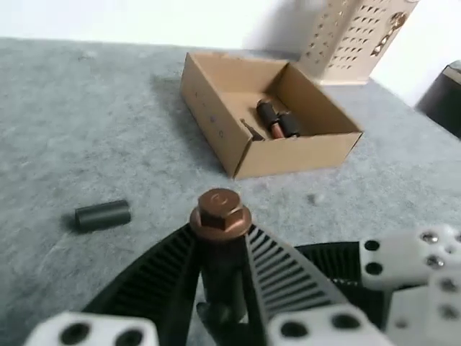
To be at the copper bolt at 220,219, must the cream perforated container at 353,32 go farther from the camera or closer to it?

closer

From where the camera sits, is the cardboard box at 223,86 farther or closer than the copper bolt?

farther

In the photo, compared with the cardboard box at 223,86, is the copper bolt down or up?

down

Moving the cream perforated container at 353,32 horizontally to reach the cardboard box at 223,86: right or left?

left

